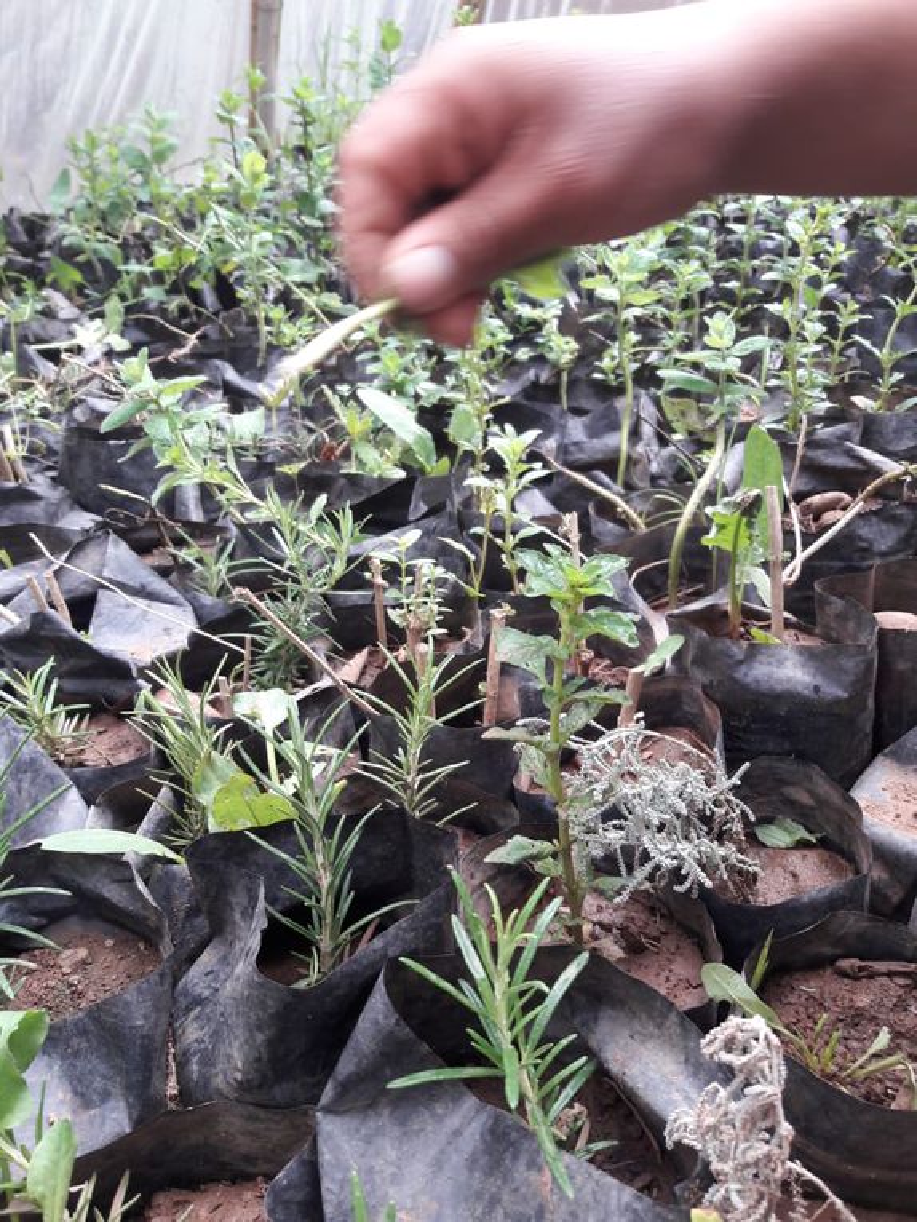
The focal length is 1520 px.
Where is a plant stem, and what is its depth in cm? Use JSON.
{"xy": [692, 510], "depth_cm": 70.0}
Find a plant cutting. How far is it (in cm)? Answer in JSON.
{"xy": [561, 684], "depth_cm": 51.6}
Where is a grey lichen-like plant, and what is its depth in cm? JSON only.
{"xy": [658, 812], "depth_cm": 53.6}
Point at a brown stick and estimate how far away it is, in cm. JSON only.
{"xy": [775, 561], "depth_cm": 62.7}
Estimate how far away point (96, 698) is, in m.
0.713
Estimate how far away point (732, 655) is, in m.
0.632
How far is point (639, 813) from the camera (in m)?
0.530
